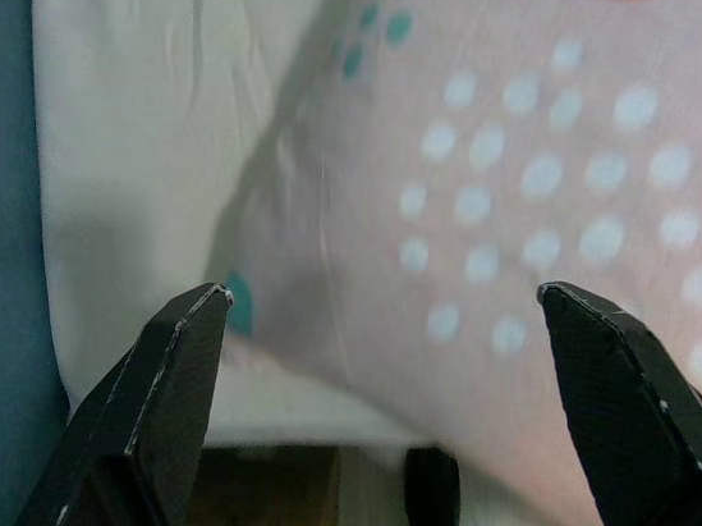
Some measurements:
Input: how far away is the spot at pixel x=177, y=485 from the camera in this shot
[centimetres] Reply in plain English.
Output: The spot at pixel x=177, y=485 is at a depth of 8.0 cm.
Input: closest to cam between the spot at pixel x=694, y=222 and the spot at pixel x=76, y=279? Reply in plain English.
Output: In the depth comparison of the spot at pixel x=694, y=222 and the spot at pixel x=76, y=279, the closer one is the spot at pixel x=694, y=222.
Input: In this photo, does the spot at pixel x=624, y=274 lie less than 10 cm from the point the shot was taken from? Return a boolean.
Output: False
